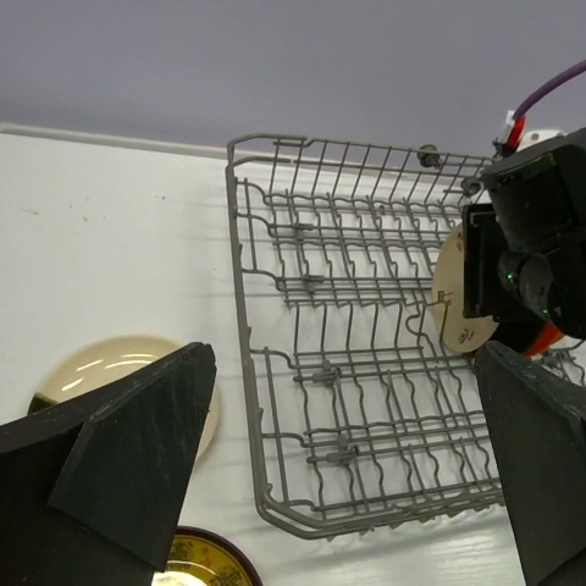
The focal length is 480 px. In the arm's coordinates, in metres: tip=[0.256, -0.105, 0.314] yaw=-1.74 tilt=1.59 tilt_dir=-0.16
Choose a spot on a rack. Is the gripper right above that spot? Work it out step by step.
Rack: at (245, 354)
Going straight down, the gripper lands at: (258, 563)
Error right in the picture ~ -0.037 m
Error up in the picture ~ 0.141 m
Picture right, in the arm's axes = (cos(yaw), sin(yaw)) = (cos(-1.74), sin(-1.74)) = (-0.168, -0.986)
Picture up, in the arm's axes = (-sin(yaw), cos(yaw)) = (0.986, -0.168)
Move = error right * picture right + error up * picture up = -0.037 * (-0.168, -0.986) + 0.141 * (0.986, -0.168) = (0.145, 0.013) m
New position = tip + move = (0.256, -0.105) + (0.145, 0.013) = (0.401, -0.092) m
Distance to move = sqrt(0.145**2 + 0.013**2) = 0.146 m
Lined up (within 0.02 m)? 0.146 >= 0.02, so no
